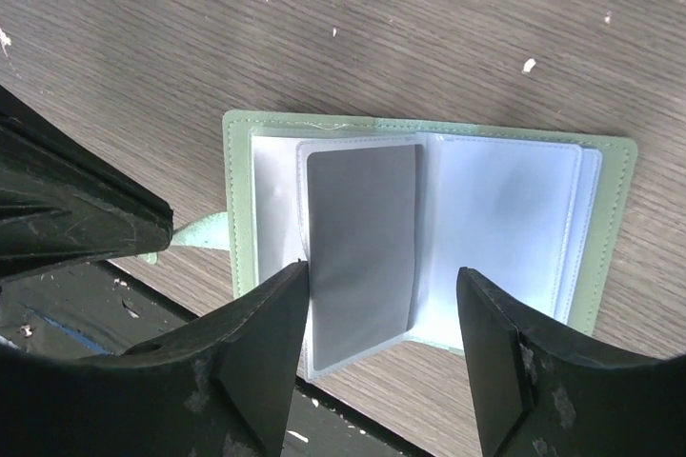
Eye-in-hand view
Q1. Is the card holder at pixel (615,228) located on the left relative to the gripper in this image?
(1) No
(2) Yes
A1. 1

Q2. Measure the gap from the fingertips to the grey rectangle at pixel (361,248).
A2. 1.5 cm

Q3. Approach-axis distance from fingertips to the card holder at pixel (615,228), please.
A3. 2.2 cm

